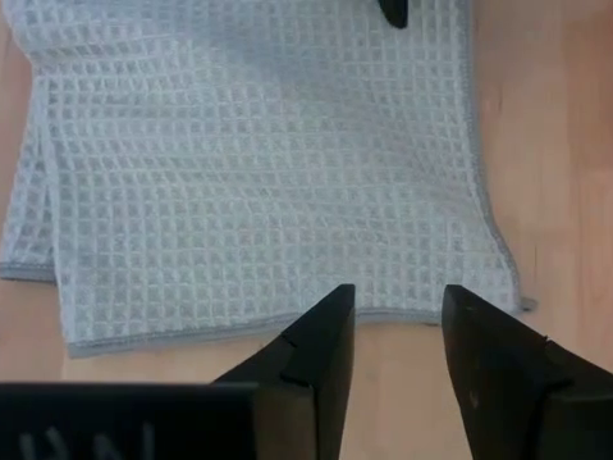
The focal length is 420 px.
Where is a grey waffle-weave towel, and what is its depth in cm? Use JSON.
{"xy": [247, 174], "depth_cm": 19.3}
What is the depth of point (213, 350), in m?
0.189
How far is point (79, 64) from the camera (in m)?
0.192
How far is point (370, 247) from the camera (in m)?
0.192
